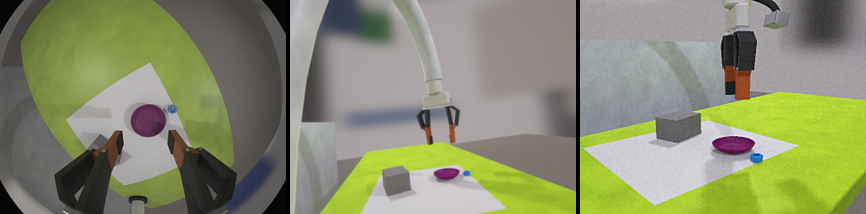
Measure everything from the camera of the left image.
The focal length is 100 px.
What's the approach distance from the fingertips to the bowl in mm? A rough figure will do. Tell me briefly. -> Around 98mm to go.
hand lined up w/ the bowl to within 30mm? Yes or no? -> yes
